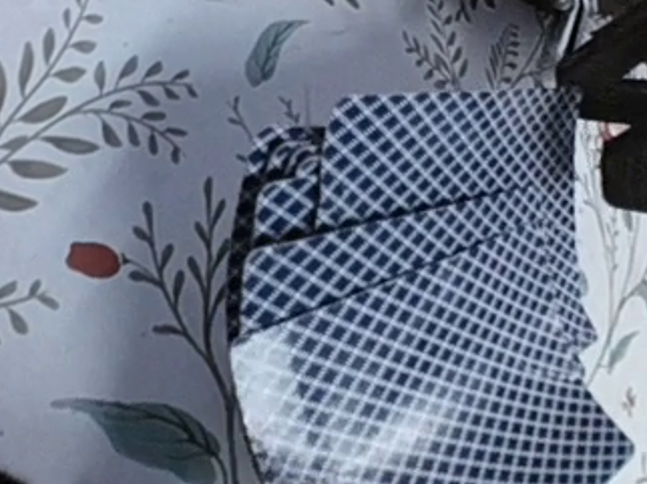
**Estimate depth: the surface at column 392, row 320.
A) 11 cm B) 5 cm**
A

**Please tell me the depth of the surface at column 195, row 280 as seen from the camera.
A) 6 cm B) 1 cm C) 12 cm D) 3 cm**
C

**Find the distance between the surface at column 105, row 248 and the camera.
A) 11 cm B) 5 cm**
A

**Judging from the image, how far is the surface at column 11, row 59 from the surface at column 609, row 57?
A) 93 cm B) 26 cm C) 50 cm D) 14 cm**
D

